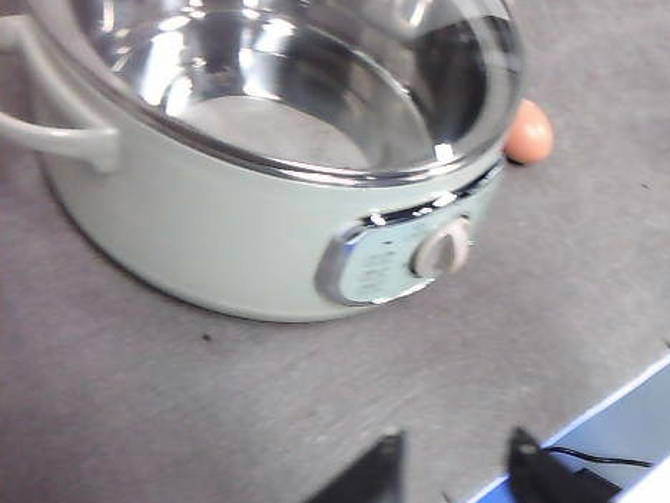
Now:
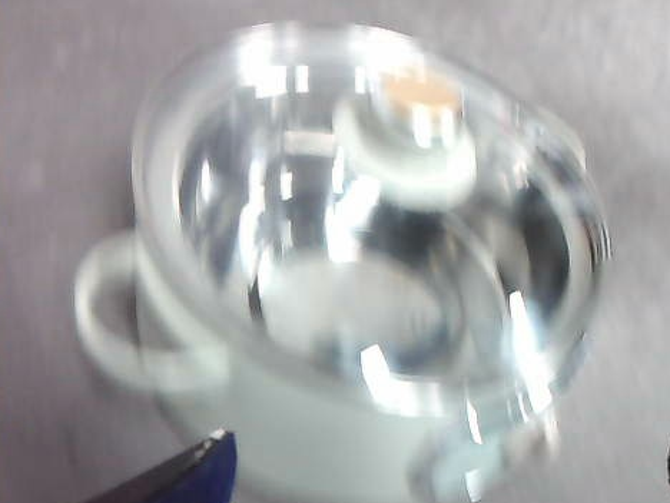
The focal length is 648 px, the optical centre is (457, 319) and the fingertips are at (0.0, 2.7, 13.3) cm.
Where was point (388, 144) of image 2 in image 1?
out of view
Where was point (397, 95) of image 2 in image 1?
out of view
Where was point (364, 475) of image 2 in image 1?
[270, 263]
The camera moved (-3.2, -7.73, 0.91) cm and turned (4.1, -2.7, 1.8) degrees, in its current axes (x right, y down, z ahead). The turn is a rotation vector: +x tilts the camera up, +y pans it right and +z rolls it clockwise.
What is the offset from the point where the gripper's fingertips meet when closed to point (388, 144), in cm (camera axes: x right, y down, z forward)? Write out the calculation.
Match in image 1: out of view, so can't triangulate
Depth by eye ≈ 28.5 cm
Right of the camera = (x - centre x) * depth / focal length = (388 - 457) * 28.5 / 648 = -3.0 cm
Down from the camera = (y - centre y) * depth / focal length = (144 - 319) * 28.5 / 648 = -7.7 cm
From the fingertips = (right, down, depth) - fingertips = (-3.0, -7.7, 28.5) - (0.0, 2.7, 13.3) = (-3.0, -10.4, 15.2) cm
Between the fingers? no
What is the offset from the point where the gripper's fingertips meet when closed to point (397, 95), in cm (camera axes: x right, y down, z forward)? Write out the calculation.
Match in image 1: out of view, so can't triangulate
Depth by eye ≈ 28.2 cm
Right of the camera = (x - centre x) * depth / focal length = (397 - 457) * 28.2 / 648 = -2.6 cm
Down from the camera = (y - centre y) * depth / focal length = (95 - 319) * 28.2 / 648 = -9.7 cm
From the fingertips = (right, down, depth) - fingertips = (-2.6, -9.7, 28.2) - (0.0, 2.7, 13.3) = (-2.6, -12.4, 14.9) cm
Between the fingers? no
